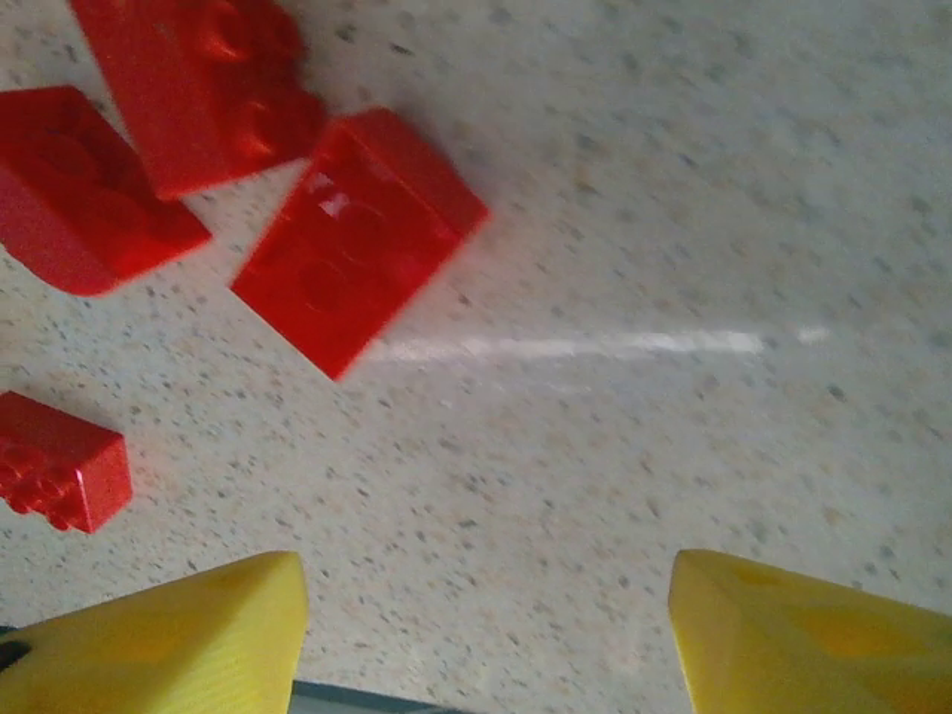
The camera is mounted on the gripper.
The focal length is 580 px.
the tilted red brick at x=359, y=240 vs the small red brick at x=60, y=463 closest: the tilted red brick
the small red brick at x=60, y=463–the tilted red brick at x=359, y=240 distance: 14.4 cm
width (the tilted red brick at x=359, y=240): 3.0 cm
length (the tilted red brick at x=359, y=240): 5.1 cm
